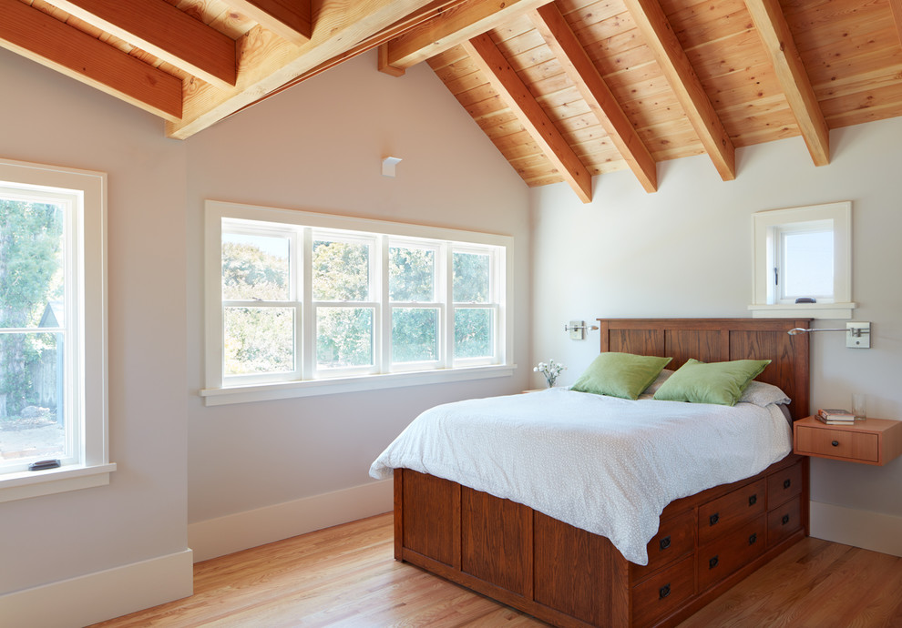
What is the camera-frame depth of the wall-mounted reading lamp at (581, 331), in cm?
516.4
